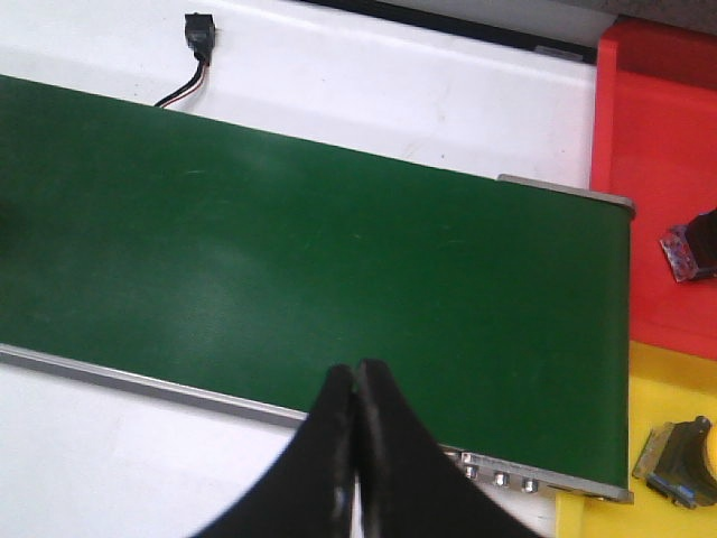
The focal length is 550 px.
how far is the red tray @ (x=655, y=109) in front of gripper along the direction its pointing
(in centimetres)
34.1 centimetres

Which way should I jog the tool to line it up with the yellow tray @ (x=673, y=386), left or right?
right

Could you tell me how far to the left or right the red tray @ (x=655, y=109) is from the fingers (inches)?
8.8 inches to the right

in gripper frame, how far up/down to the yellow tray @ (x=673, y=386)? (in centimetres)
12.1 centimetres down

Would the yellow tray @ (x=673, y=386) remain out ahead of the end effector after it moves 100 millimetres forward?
yes

